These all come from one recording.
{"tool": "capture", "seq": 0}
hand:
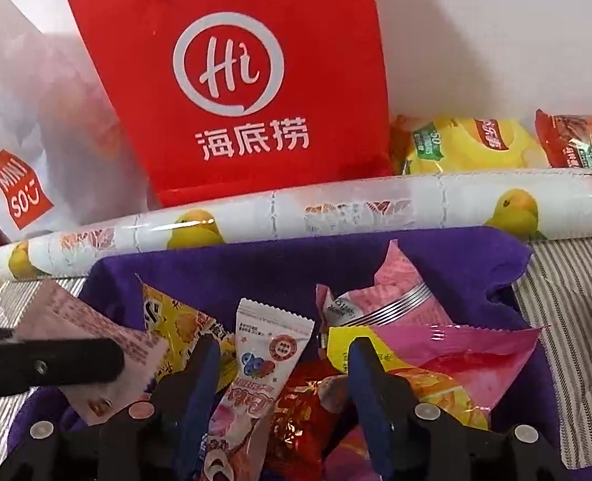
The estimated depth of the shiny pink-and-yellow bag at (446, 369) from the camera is 12.7 centimeters.
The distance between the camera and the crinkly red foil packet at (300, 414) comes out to 15.4 centimeters.
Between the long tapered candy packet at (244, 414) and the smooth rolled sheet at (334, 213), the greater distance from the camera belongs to the smooth rolled sheet.
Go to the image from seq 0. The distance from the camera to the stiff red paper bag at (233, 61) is 22.3 centimeters.
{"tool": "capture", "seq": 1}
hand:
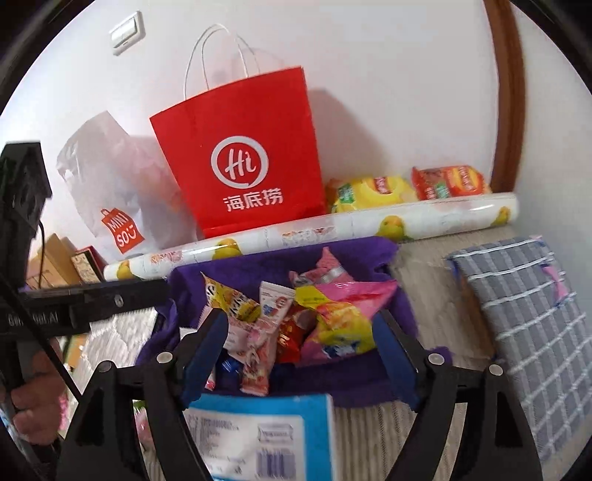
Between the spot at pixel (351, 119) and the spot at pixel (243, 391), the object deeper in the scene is the spot at pixel (351, 119).
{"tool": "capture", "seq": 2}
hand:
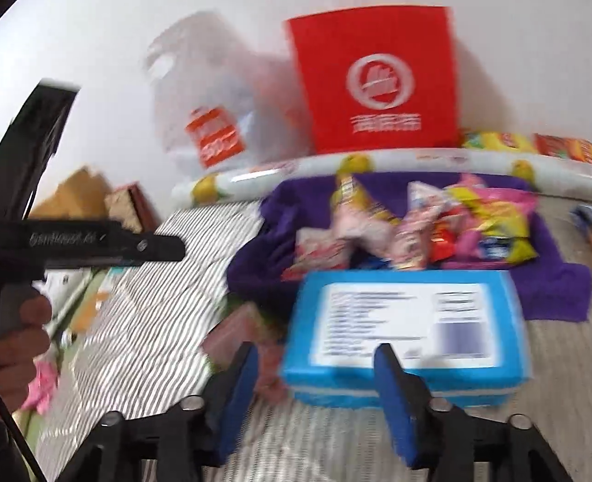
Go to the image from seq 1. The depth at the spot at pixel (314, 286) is 23.6 centimeters.
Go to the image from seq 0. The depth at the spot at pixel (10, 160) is 25.5 centimeters.
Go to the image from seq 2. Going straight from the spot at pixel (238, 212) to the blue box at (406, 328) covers 34.9 centimeters.
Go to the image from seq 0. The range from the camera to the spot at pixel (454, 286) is 20.7 centimeters.
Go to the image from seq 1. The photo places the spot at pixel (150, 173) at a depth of 32.0 centimeters.
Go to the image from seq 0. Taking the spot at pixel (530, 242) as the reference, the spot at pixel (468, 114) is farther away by 9.4 centimeters.
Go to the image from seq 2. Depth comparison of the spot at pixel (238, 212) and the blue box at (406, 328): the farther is the spot at pixel (238, 212).
